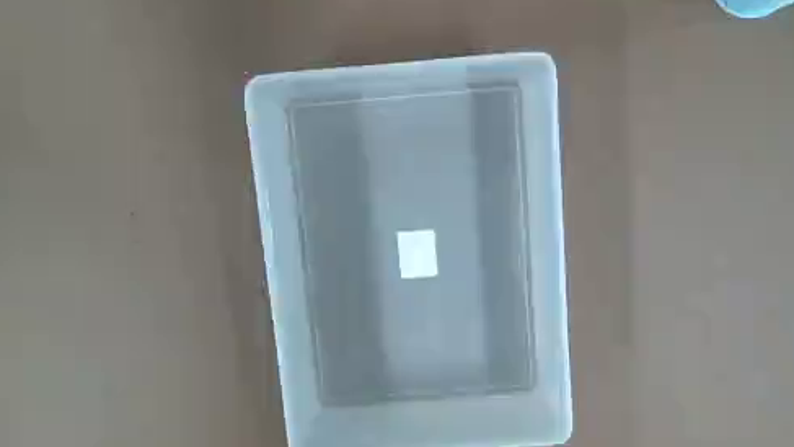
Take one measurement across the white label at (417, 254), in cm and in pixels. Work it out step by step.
Actual span ≈ 4.6 cm
Edges: (415, 230), (419, 277)
Span in the image = √((419 - 415)² + (277 - 230)²) = 47 px
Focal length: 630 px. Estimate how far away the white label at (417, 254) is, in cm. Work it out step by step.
Distance = focal length · actual span / span in the image = 630 · 4.6 / 47 = 61.7 cm
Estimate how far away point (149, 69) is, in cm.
57.9
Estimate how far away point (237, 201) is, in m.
0.599
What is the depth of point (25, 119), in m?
0.587
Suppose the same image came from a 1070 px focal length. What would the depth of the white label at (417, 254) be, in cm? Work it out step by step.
Distance = focal length · actual span / span in the image = 1070 · 4.6 / 47 = 104.7 cm
